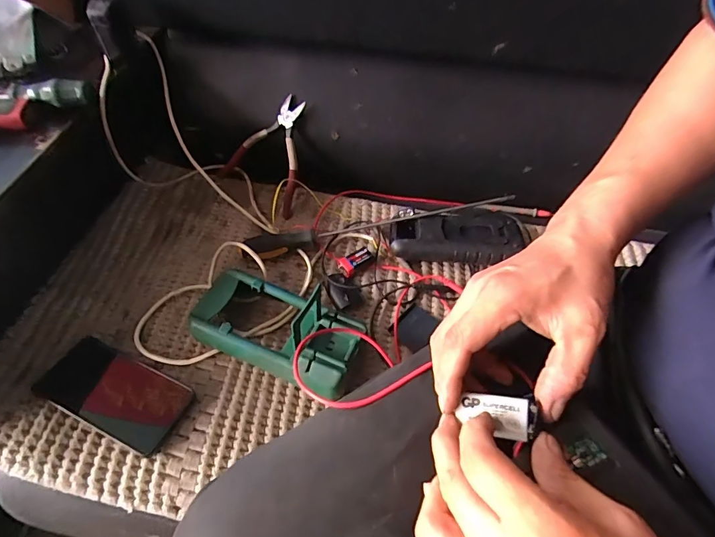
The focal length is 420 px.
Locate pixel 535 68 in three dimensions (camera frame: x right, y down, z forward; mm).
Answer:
(257, -288, 607)

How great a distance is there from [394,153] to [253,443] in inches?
18.06

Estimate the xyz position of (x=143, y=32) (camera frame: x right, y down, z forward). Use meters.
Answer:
(-0.335, -0.370, 0.654)

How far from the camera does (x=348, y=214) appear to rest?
673mm

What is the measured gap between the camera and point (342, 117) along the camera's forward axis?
0.643 meters

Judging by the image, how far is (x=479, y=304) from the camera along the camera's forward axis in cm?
27.8

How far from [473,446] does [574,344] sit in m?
0.096

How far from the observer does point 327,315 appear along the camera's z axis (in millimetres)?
498

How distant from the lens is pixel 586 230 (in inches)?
11.68

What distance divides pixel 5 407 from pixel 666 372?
617 mm

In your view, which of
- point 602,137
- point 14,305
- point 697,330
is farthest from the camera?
point 602,137

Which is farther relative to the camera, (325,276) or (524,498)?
(325,276)

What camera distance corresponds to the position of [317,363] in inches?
18.10

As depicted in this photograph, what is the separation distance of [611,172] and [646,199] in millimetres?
32

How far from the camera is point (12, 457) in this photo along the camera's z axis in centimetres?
44.2

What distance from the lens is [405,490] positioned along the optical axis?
0.935ft

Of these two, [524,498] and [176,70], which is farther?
[176,70]

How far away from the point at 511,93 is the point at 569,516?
1.871 ft

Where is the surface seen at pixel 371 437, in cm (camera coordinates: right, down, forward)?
(1.0, 12.0, 30.3)

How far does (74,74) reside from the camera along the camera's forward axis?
1.867 ft

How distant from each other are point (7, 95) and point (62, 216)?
15.6 cm

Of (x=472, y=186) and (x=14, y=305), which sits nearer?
(x=14, y=305)

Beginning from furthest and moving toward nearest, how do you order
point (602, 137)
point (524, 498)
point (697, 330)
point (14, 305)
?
point (602, 137), point (14, 305), point (697, 330), point (524, 498)
